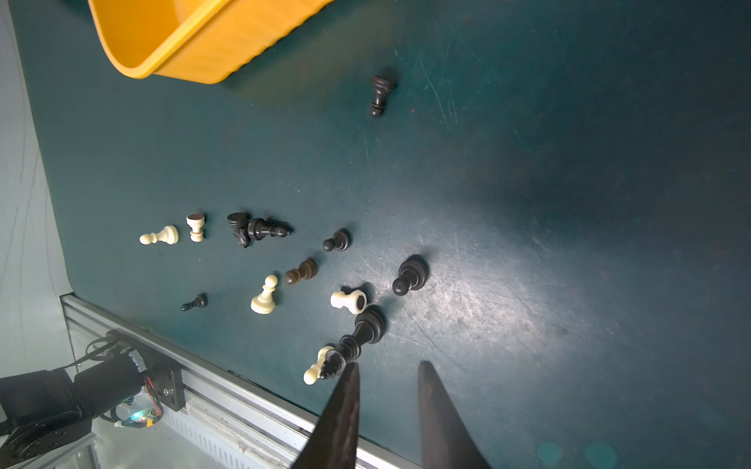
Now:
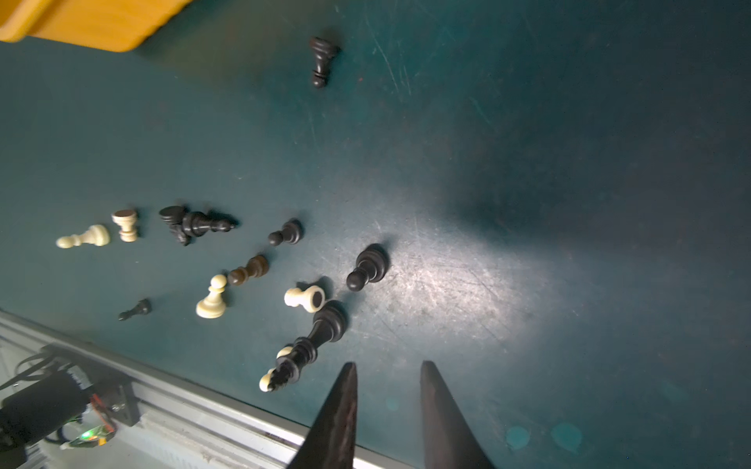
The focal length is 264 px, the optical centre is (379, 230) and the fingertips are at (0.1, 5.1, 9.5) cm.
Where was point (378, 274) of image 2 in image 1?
[419, 282]
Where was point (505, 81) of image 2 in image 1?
[545, 115]
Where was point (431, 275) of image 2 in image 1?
[468, 287]
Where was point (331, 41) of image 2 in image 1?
[390, 79]
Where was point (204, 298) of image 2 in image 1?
[258, 295]
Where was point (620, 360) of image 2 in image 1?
[657, 382]
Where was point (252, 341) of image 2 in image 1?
[295, 338]
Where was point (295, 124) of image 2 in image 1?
[351, 147]
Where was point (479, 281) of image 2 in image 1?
[515, 295]
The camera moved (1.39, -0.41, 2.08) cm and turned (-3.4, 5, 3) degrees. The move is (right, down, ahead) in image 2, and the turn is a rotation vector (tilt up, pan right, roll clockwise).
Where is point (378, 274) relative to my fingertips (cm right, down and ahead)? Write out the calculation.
In image 1: (419, 282)
Lens distortion: small
Without the rotation = (419, 282) rotated by (3.4, -5, -3) degrees = (398, 264)
Parallax in x = 398 - 378 = 20 px
Pixels from centre = 398 - 379 = 19 px
Depth = (focal length * move right - pixels from centre * move ahead) / parallax = (264 * 1.39 - 19 * 2.08) / 20 = (366.96 - 39.52) / 20 = 327.44 / 20 = 16.4 cm
Right of the camera = (x - centre x) * depth / focal length = (378 - 379) * 16.4 / 264 = -0.1 cm
Down from the camera = (y - centre y) * depth / focal length = (274 - 230) * 16.4 / 264 = 2.7 cm
Offset = (right, down, depth) - fingertips = (-0.1, 2.7, 16.4) - (0.1, 5.1, 9.5) = (-0.2, -2.4, 6.9) cm
Between the fingers? no
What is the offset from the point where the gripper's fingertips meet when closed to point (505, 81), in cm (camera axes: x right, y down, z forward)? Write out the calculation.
In image 1: (545, 115)
Lens distortion: small
Without the rotation = (545, 115) rotated by (3.4, -5, -3) degrees = (512, 94)
Parallax in y = 94 - 81 = 13 px
Pixels from centre = 94 - 230 = -136 px
Depth = (focal length * move down - pixels from centre * move ahead) / parallax = (264 * (-0.41) - (-136) * 2.08) / 13 = (-108.24 - (-282.88)) / 13 = 174.64 / 13 = 13.4 cm
Right of the camera: about 6.4 cm
Down from the camera: about -7.0 cm
Offset = (right, down, depth) - fingertips = (6.4, -7.0, 13.4) - (0.1, 5.1, 9.5) = (6.3, -12.1, 3.9) cm
Between the fingers? no
